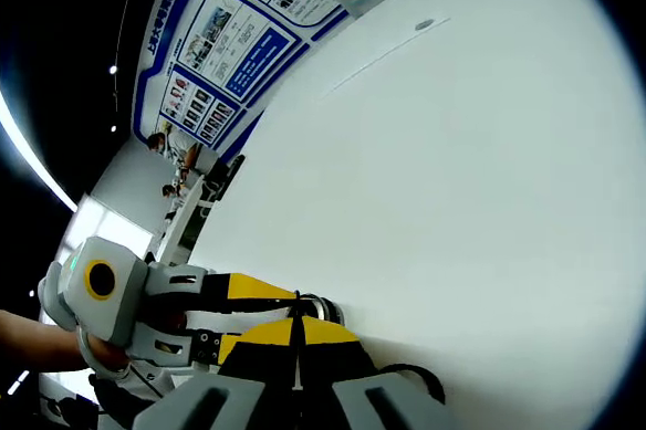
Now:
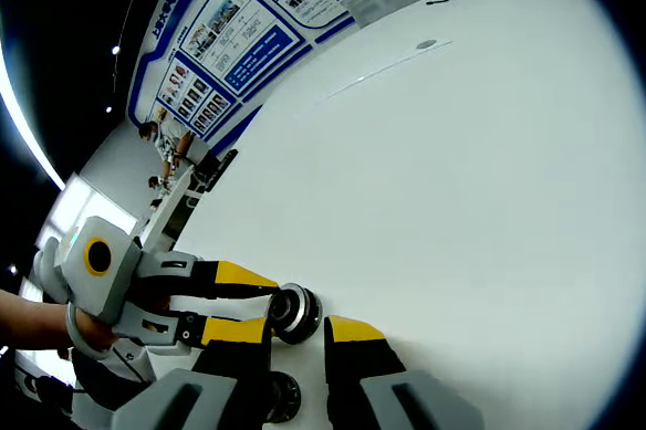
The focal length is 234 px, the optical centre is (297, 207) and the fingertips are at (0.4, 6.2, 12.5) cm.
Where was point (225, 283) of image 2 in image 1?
[238, 298]
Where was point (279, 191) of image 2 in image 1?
[289, 193]
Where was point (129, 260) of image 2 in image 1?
[136, 279]
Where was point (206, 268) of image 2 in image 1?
[217, 281]
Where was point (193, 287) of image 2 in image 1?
[204, 304]
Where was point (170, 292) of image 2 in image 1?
[184, 308]
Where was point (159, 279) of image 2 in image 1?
[169, 296]
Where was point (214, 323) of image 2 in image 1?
[230, 340]
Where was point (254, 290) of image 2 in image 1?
[271, 303]
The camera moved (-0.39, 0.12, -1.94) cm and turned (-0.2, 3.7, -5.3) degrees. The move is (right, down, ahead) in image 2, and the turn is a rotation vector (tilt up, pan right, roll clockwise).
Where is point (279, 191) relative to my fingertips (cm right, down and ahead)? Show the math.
Same point in image 1: (289, 193)
Lens distortion: small
Corrected for the turn = (289, 193) rotated by (0.2, -3.7, 5.3) degrees = (275, 191)
Shift in x = 275 − 279 = -4 px, too small to triangulate
Estimated depth ≈ 31.4 cm
Right of the camera = (x − centre x) × depth ÷ focal length = (279 − 297) × 31.4 ÷ 234 = -2.4 cm
Down from the camera = (y − centre y) × depth ÷ focal length = (191 − 207) × 31.4 ÷ 234 = -2.1 cm
Offset = (right, down, depth) − fingertips = (-2.4, -2.1, 31.4) − (0.4, 6.2, 12.5) = (-2.8, -8.3, 18.9) cm
Would closing now pinch that exact spot? no
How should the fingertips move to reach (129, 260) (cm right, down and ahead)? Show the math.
Same point in image 1: (136, 279)
Lens distortion: too large to triangulate
Estimated depth ≈ 14.9 cm
Right of the camera ≈ -13.4 cm
Down from the camera ≈ 4.2 cm
Offset = (right, down, depth) − fingertips = (-13.4, 4.2, 14.9) − (0.4, 6.2, 12.5) = (-13.8, -2.0, 2.4) cm
Would closing now pinch that exact spot? no
